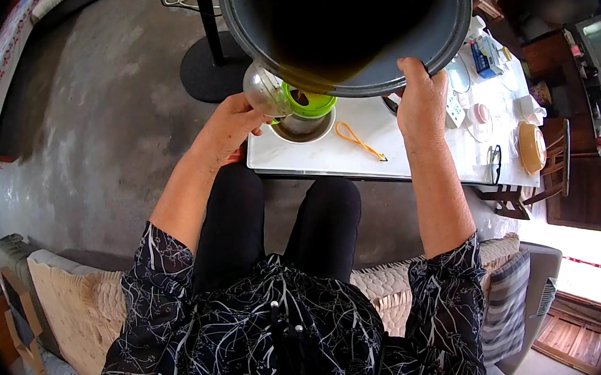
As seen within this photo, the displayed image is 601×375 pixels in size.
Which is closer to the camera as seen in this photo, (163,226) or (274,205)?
(163,226)

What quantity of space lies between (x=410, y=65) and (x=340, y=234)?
35.1 cm

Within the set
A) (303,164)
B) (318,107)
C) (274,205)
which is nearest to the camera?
(318,107)

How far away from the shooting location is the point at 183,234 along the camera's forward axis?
0.261 m

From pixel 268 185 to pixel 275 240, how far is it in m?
0.236

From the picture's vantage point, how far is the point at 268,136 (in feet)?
1.441

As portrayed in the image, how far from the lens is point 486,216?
1.125m

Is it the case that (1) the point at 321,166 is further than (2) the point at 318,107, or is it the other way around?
(1) the point at 321,166

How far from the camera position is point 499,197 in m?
1.049

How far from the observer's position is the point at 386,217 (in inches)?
38.39

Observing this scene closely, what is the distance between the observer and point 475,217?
43.97 inches

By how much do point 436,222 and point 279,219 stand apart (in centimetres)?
73.1

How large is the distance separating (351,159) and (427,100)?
288 mm

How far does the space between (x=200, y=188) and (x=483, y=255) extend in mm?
1092

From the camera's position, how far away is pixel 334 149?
0.463 m

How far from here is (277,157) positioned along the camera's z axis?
442 millimetres

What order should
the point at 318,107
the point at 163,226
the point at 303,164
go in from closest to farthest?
the point at 163,226 → the point at 318,107 → the point at 303,164

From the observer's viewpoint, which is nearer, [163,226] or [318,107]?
[163,226]

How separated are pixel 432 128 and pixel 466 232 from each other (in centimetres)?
14.1

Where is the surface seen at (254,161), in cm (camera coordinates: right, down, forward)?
(-9.1, -5.1, 43.5)

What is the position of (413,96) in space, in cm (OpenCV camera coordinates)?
(11.2, -9.0, 19.1)

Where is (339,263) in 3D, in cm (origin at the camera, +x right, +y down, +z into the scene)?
(8.3, 16.6, 46.7)

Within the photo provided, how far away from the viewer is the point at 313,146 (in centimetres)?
45.6
